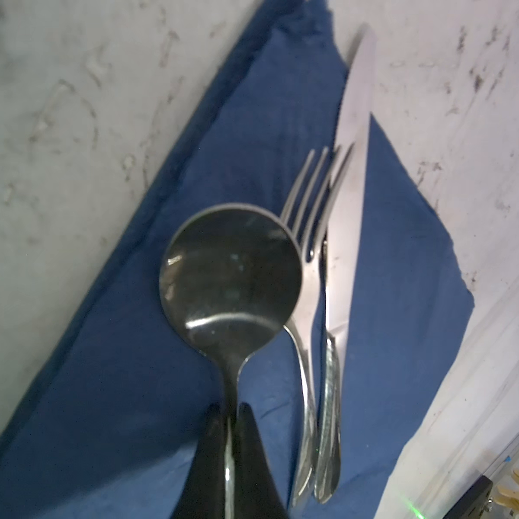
Dragging the mouse pointer from the spoon seen at 232,267 to the knife seen at 356,105 in this image, which way would it move, right or left? right
If a person looks straight into the lens, is the spoon seen at 232,267 on their right side relative to the knife seen at 356,105? yes
